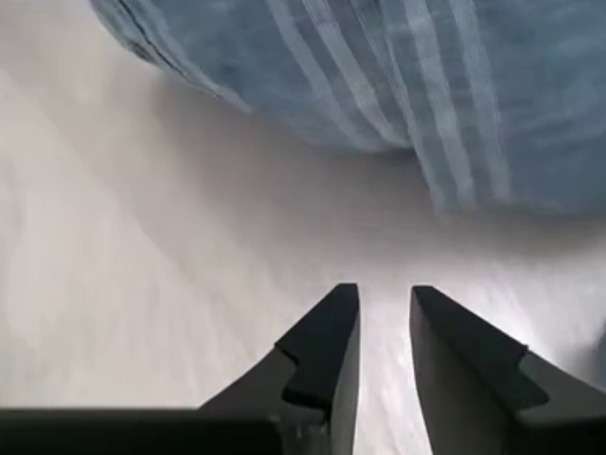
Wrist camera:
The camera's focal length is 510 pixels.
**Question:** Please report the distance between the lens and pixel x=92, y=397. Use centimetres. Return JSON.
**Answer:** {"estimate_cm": 27.4}

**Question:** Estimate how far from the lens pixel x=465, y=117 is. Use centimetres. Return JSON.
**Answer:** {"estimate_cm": 22.1}

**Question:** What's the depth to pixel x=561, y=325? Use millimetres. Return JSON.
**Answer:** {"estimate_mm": 258}

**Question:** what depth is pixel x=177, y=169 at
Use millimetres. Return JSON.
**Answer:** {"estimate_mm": 342}

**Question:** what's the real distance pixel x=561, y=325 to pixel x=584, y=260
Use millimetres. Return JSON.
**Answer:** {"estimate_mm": 42}

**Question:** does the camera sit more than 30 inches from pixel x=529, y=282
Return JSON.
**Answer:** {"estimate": false}

